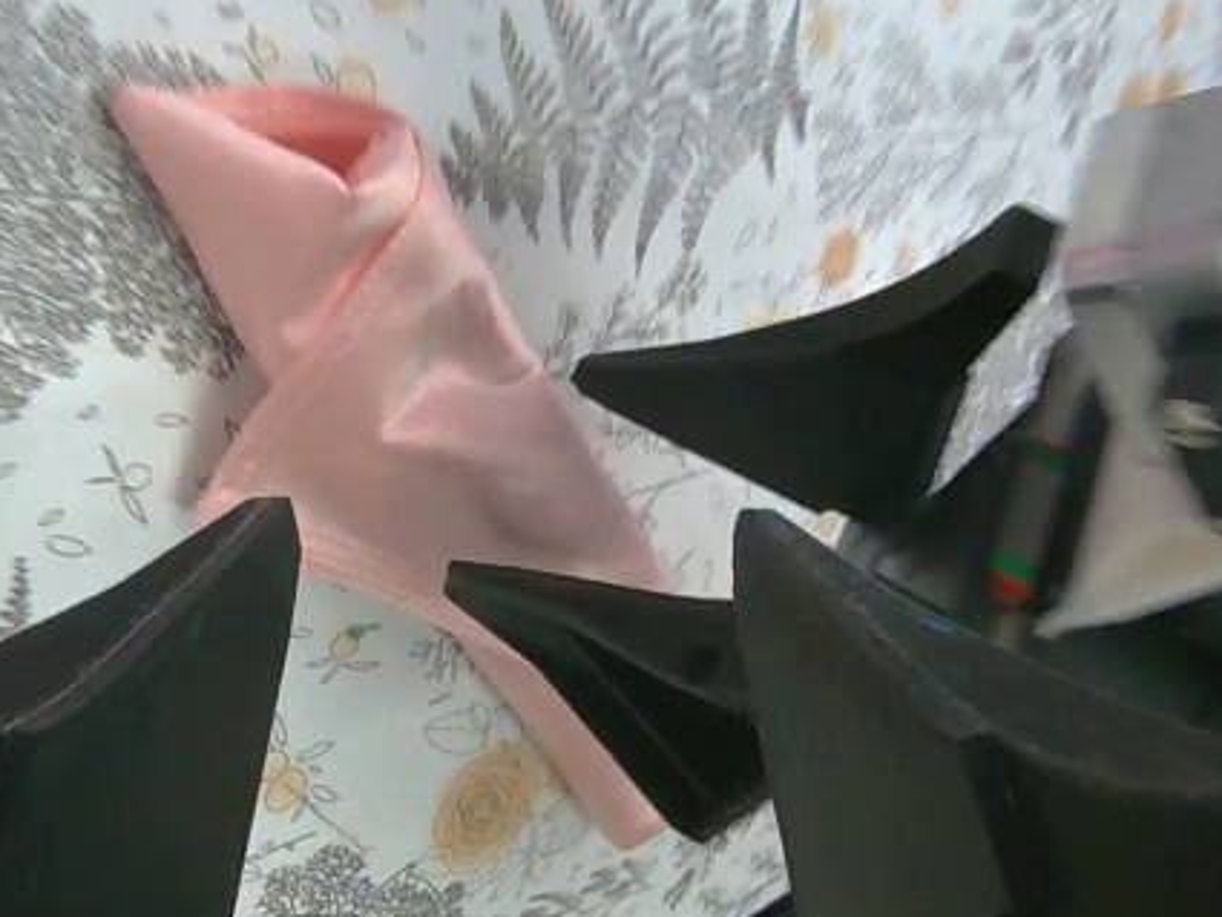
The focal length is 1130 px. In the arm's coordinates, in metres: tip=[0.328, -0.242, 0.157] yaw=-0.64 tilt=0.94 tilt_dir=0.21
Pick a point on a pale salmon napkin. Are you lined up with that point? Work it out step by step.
Pale salmon napkin: pixel (412, 426)
Where the gripper would land, going straight down: (107, 374)
Offset right in the image ≈ 0.061 m
Offset up in the image ≈ -0.016 m
Image right, in the arm's axes = (cos(yaw), sin(yaw)) = (cos(-0.64), sin(-0.64)) = (0.802, -0.597)
Image up, in the arm's axes = (-sin(yaw), cos(yaw)) = (0.597, 0.802)
Move = offset right * image right + offset up * image up = 0.061 * (0.802, -0.597) + (-0.016) * (0.597, 0.802) = (0.039, -0.049) m
Target = tip + move = (0.328, -0.242) + (0.039, -0.049) = (0.367, -0.291) m
Distance to move = sqrt(0.039^2 + (-0.049)^2) = 0.063 m
Lined up (within 0.02 m)? 0.063 >= 0.02, so no
